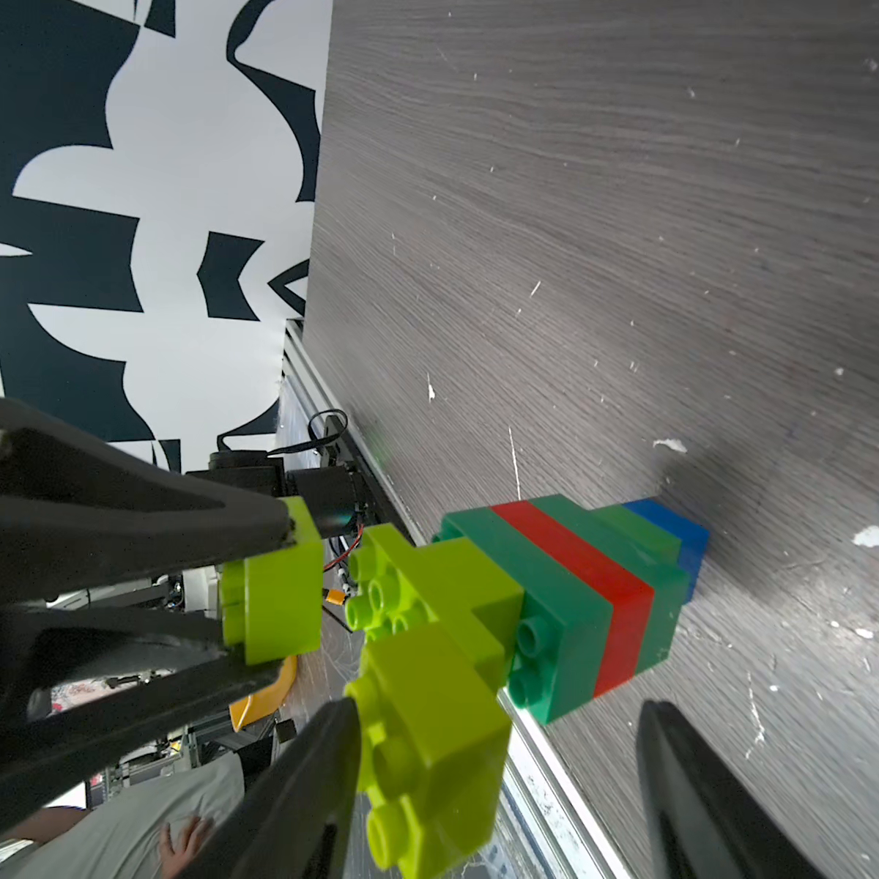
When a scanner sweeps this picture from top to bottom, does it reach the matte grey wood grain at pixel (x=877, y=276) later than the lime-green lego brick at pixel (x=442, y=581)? no
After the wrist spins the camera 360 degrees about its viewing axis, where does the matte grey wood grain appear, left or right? right
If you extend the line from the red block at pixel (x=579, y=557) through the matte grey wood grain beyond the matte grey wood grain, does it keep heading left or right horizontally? right
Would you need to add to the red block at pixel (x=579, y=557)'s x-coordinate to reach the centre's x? no
